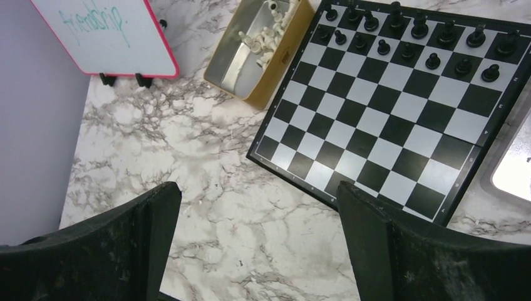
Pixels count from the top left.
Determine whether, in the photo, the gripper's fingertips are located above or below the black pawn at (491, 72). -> below
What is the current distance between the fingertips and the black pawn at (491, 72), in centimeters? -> 30.2 centimetres
